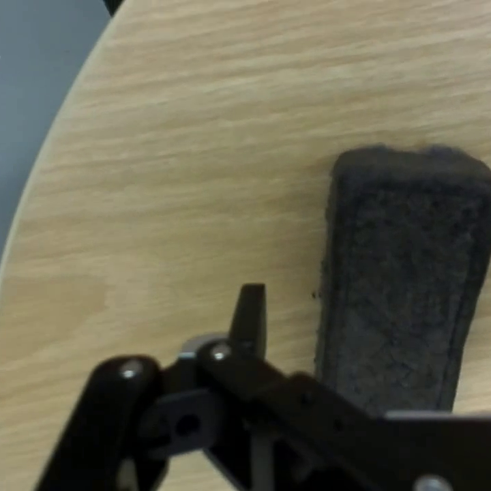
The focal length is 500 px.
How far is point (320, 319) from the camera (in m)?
0.175
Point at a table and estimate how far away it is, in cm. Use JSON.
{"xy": [103, 205], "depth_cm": 16.9}
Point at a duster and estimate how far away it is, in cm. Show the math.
Location: (403, 273)
Edge pixels: (321, 267), (480, 290)
Span in the image = √((480 - 321)² + (290 - 267)²) = 161 px
Physical span ≈ 5.1 cm
Depth = focal length × physical span / span in the image = 500 × 5.1 / 161 = 15.8 cm
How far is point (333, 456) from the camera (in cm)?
7.8
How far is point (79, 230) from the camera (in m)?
0.173
